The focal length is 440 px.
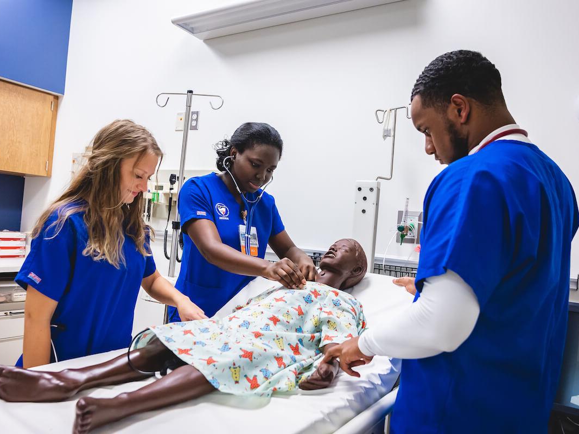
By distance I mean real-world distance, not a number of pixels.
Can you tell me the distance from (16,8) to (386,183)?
3544 millimetres

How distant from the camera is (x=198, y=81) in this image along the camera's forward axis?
11.5ft

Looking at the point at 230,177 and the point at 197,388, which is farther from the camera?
the point at 230,177

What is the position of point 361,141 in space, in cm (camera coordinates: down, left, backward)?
(-48, -45, -278)

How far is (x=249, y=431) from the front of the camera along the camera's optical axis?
0.94 metres

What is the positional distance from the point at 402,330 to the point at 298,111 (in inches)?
93.7

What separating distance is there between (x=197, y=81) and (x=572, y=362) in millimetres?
3083

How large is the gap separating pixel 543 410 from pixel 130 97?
12.5ft

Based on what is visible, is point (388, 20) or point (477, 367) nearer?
point (477, 367)

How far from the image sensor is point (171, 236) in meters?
3.54

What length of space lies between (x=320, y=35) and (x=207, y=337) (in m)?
2.35

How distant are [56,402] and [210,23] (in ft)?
9.40

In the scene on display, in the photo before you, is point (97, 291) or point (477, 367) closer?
point (477, 367)

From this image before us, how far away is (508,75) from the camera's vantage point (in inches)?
91.8

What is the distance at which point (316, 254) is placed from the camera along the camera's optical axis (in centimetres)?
284

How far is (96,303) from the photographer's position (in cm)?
133

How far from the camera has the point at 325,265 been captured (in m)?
1.95

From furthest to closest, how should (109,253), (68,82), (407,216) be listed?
(68,82) → (407,216) → (109,253)

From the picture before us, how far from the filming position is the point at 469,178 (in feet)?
2.67

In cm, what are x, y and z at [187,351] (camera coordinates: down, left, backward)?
(36, 27, -118)

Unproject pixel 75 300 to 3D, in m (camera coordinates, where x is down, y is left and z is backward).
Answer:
(0.24, 0.63, -1.29)

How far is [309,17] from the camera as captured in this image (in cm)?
297

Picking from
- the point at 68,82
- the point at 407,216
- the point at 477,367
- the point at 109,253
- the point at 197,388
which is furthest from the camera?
the point at 68,82
